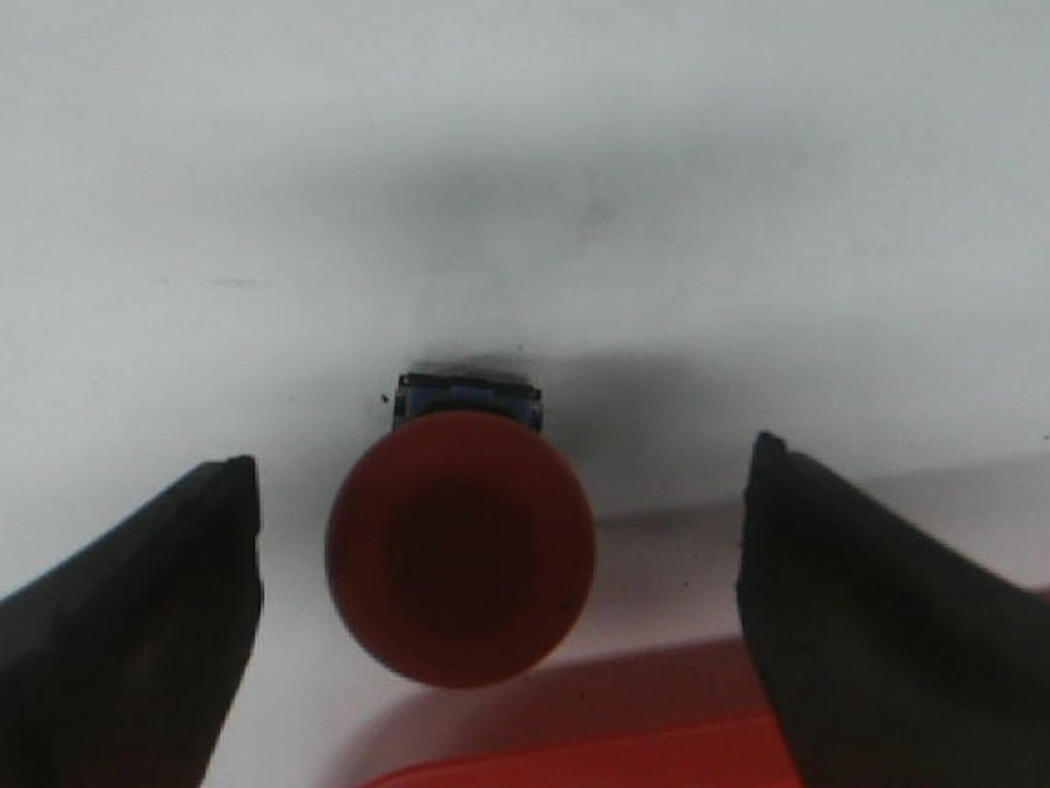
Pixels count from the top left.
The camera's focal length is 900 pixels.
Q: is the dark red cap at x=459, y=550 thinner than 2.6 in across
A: yes
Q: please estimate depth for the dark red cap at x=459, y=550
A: I'd estimate 5 in.
